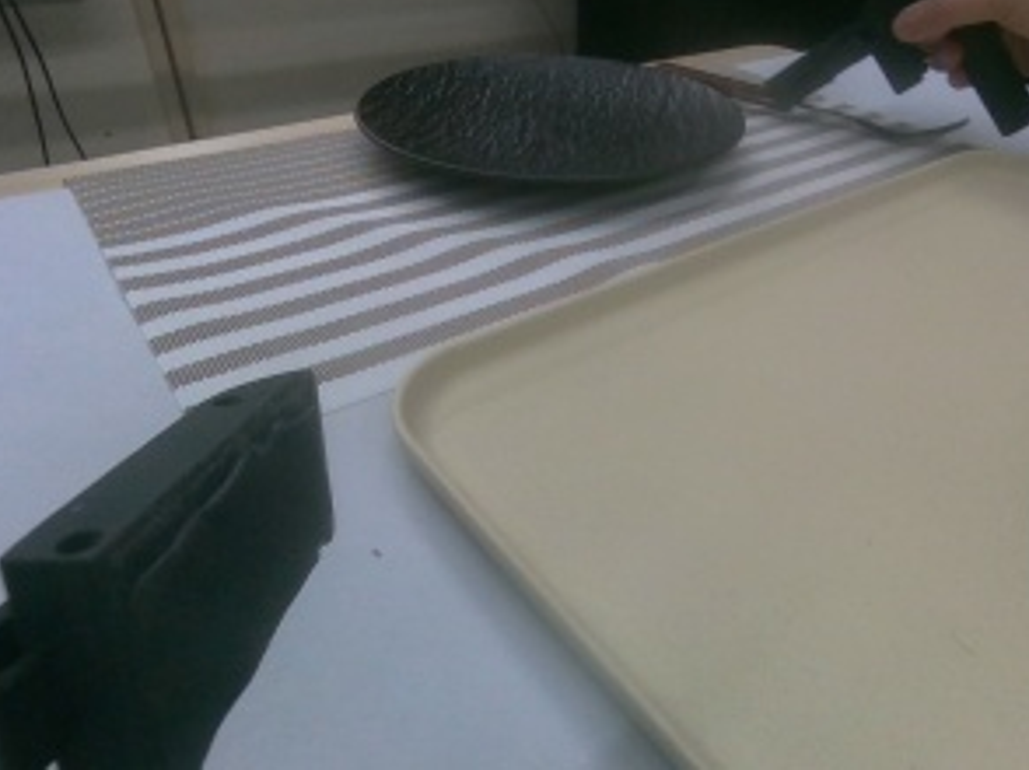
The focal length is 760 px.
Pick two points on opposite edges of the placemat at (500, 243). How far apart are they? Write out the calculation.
Physical size: about 35.9 cm
Opposite edges: (131, 306), (887, 177)
Size in pixels = sqrt((887 - 131)^2 + (306 - 177)^2) = 767 px
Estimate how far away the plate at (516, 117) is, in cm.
40.1
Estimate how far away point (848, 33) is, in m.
0.427
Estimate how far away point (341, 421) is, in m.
0.226
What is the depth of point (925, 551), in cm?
19.1
